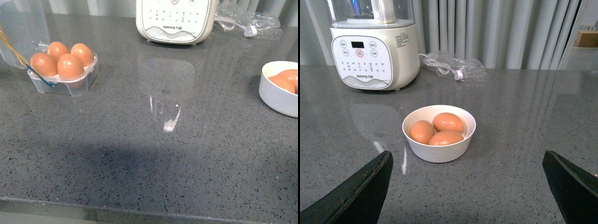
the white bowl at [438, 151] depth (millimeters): 261
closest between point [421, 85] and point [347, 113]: point [347, 113]
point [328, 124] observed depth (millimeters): 381
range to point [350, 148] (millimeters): 316
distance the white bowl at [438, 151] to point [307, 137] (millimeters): 264
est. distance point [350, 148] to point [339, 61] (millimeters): 260
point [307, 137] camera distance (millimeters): 343
